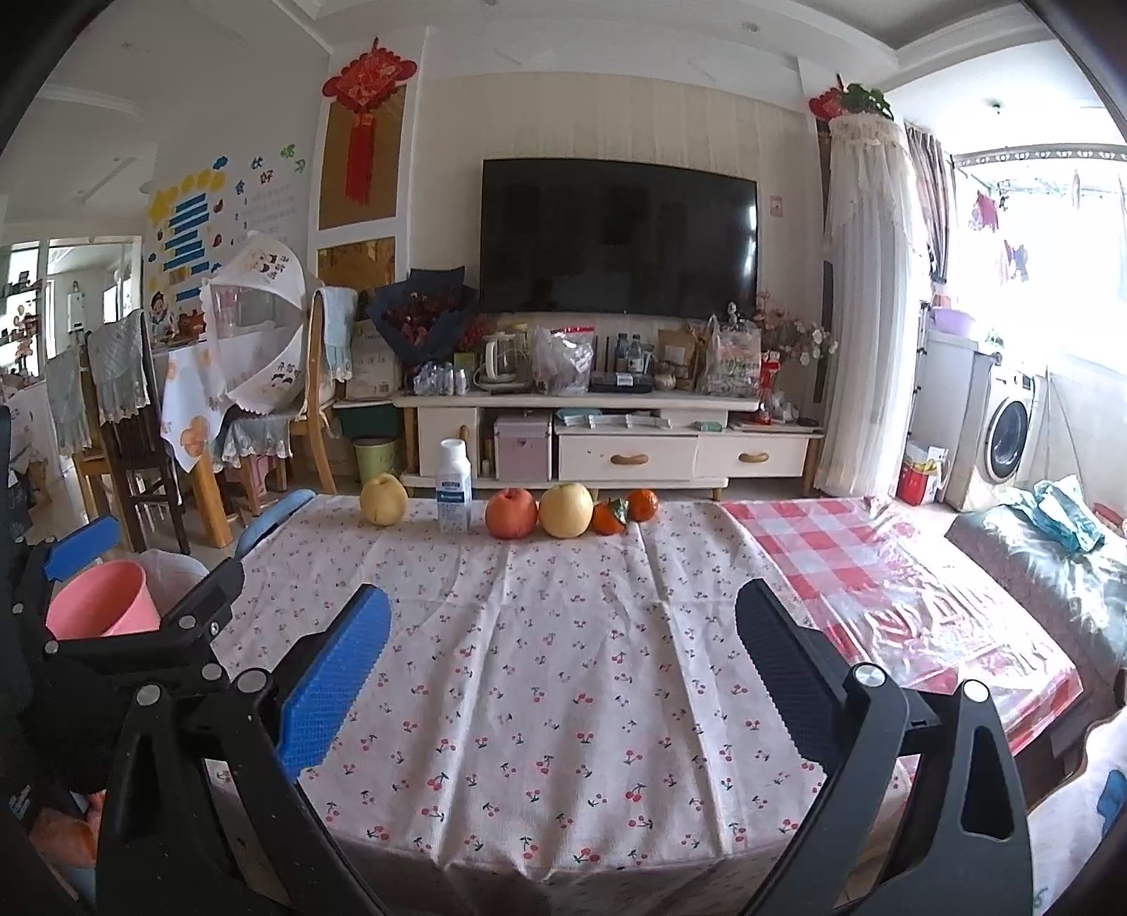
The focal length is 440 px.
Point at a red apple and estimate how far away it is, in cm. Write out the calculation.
Location: (511, 513)
Opposite edges: (485, 514), (537, 514)
Apparent size = 537 - 485 = 52 px
Physical size ≈ 7.5 cm
Depth = focal length * physical size / apparent size = 440 * 7.5 / 52 = 63.5 cm
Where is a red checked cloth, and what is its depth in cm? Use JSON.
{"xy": [898, 599], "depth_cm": 44.5}
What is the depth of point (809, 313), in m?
1.79
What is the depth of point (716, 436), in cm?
168.3
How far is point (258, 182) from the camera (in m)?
1.47
